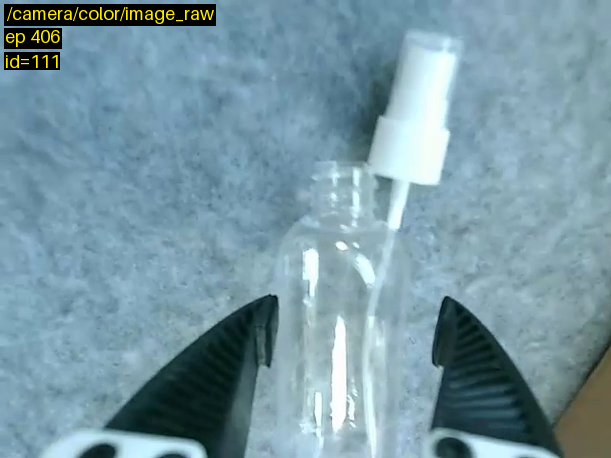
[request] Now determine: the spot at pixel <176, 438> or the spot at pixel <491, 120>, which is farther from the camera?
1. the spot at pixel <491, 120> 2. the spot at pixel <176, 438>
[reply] 1.
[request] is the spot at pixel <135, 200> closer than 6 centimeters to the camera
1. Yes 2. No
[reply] 2.
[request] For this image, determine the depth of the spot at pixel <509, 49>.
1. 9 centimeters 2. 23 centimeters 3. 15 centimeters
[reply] 3.
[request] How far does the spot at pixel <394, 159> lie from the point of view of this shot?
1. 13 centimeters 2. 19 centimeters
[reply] 1.
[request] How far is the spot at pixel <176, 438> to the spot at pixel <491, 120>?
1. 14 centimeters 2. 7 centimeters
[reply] 1.
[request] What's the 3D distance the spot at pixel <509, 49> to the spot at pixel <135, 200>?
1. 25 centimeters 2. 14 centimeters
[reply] 2.
